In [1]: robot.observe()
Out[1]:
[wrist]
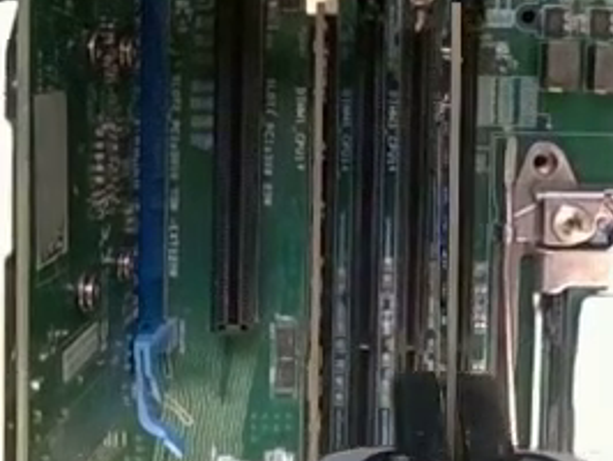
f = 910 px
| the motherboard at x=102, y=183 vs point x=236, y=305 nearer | The motherboard at x=102, y=183. |
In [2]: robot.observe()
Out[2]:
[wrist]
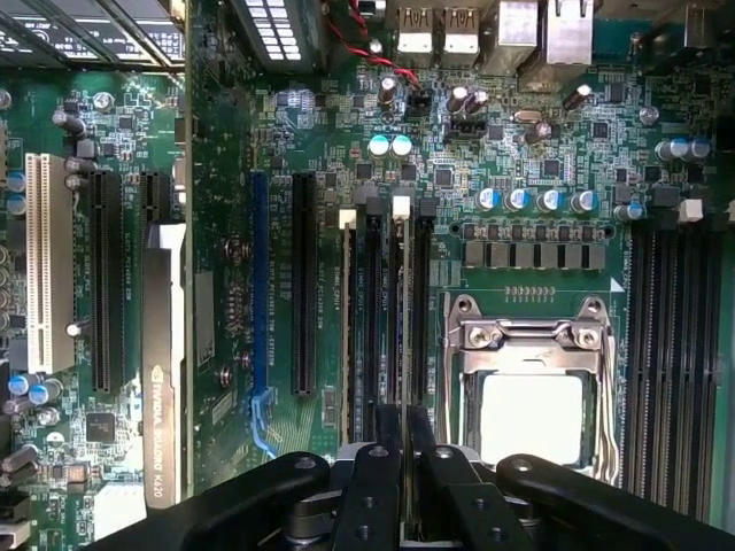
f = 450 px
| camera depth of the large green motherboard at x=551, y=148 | 7.5 in. |
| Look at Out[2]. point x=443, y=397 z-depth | 7.5 in. |
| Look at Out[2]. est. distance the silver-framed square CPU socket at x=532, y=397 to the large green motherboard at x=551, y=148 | 4.1 in. |
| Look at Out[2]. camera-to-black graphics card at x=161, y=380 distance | 4.8 in. |
